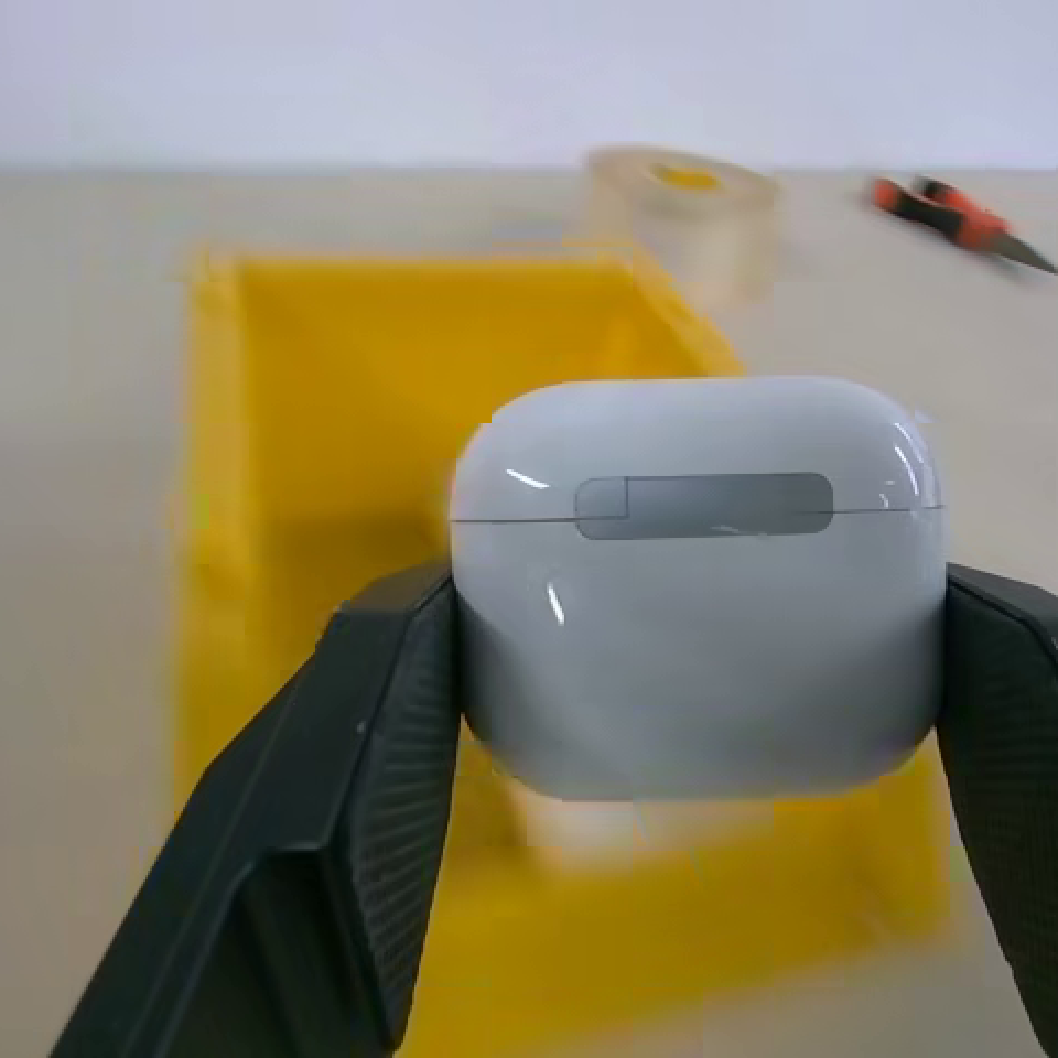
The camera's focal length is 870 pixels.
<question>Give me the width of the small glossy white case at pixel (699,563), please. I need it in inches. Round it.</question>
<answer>2 inches.</answer>
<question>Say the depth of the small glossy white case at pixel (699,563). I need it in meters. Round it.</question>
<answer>0.09 meters.</answer>
